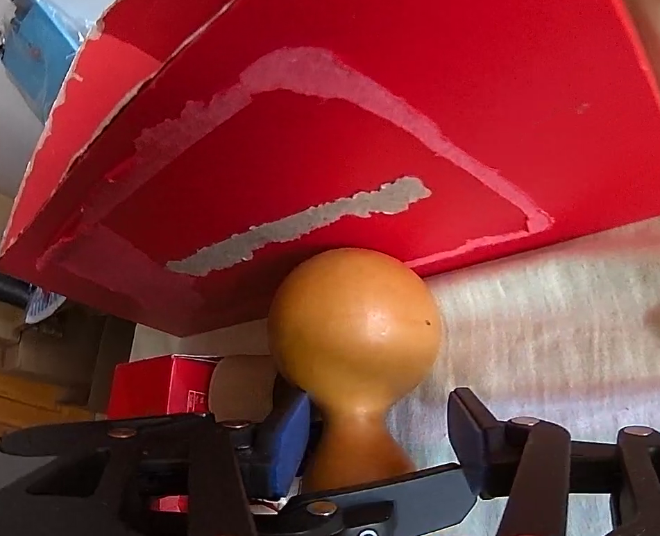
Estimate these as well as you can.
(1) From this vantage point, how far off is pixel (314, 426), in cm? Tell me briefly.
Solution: Looks like 15.4 centimetres.
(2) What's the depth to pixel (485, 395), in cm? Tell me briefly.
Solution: Pixel (485, 395) sits about 16.4 centimetres away.
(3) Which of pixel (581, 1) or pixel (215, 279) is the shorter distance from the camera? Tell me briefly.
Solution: The nearer one is pixel (581, 1).
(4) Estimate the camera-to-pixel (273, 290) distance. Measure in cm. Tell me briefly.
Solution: 22.4 centimetres.
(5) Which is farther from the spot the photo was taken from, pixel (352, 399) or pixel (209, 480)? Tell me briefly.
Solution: Pixel (352, 399) is further.
